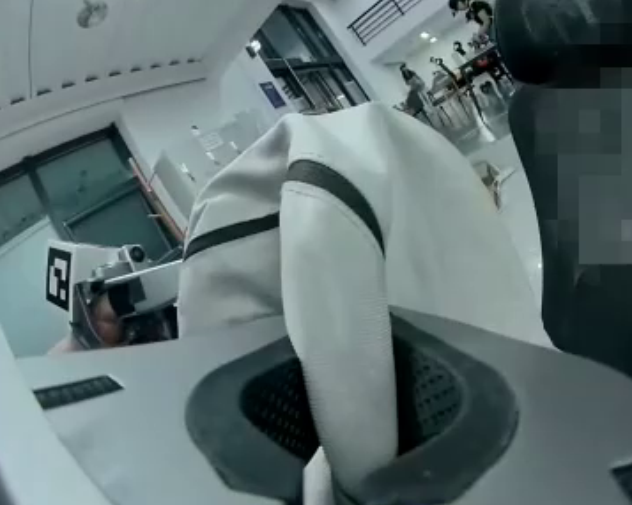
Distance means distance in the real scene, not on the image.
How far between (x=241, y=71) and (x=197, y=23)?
1.283 meters

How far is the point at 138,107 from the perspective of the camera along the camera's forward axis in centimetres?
232.3

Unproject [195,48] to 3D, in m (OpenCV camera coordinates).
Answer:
(-1.516, -2.223, 2.447)

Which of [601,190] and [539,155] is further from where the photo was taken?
[539,155]

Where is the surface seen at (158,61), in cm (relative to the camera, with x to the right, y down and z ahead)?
(-182.3, -191.4, 227.6)

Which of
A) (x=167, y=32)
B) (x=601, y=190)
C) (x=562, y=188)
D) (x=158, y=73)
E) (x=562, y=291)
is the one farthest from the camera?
(x=158, y=73)

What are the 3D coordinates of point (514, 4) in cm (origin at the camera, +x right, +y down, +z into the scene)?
(23.3, -28.4, 17.2)

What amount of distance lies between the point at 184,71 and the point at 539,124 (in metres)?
3.557

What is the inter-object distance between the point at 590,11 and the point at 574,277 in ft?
1.249

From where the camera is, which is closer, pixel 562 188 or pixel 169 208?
pixel 562 188

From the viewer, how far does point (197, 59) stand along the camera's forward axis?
2686 millimetres

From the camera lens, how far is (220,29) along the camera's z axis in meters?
2.324

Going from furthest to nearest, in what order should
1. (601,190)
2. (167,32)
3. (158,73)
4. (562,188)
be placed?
(158,73) → (167,32) → (562,188) → (601,190)

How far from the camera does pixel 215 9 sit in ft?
6.423

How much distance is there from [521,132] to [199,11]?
3.018m

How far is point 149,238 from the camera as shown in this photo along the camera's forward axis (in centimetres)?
269.8

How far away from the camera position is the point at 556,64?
0.618 ft

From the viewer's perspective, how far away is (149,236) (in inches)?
106.24

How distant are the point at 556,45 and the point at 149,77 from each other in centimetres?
341.0

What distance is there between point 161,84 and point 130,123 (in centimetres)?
59.7

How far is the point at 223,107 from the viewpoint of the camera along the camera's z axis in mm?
3008

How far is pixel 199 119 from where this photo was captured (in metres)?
2.776

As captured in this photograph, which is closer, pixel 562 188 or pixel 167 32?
pixel 562 188
